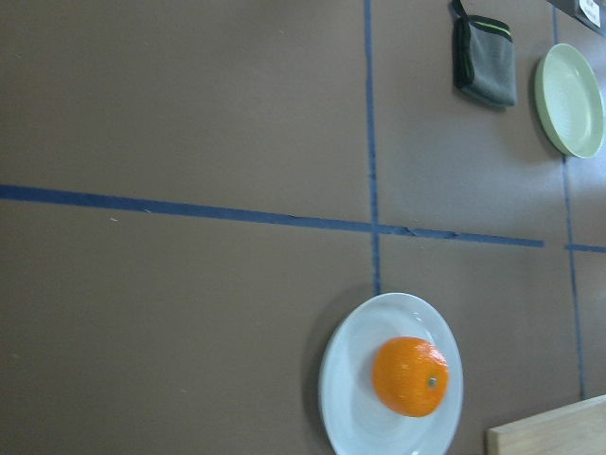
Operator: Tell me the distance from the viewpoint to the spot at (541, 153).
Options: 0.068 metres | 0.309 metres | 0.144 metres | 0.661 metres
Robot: 0.661 metres
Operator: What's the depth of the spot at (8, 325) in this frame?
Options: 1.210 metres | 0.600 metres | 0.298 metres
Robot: 0.298 metres
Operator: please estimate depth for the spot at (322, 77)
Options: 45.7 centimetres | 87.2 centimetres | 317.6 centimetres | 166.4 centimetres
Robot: 45.7 centimetres
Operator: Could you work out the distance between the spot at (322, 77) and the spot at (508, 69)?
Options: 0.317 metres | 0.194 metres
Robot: 0.317 metres
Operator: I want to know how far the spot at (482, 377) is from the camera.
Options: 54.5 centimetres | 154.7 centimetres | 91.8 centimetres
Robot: 54.5 centimetres
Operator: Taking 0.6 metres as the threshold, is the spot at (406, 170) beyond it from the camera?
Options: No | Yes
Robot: No
